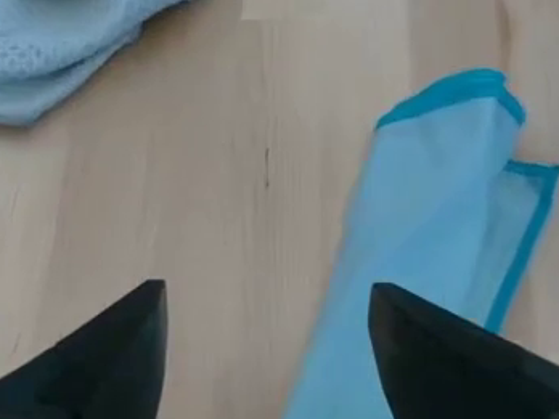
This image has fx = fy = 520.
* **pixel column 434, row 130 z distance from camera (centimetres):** 27.9
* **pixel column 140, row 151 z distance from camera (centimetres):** 29.0
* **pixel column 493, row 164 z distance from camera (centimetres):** 27.1
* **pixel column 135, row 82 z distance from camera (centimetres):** 30.7
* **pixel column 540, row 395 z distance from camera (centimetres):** 6.7
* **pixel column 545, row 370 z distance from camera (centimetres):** 7.4
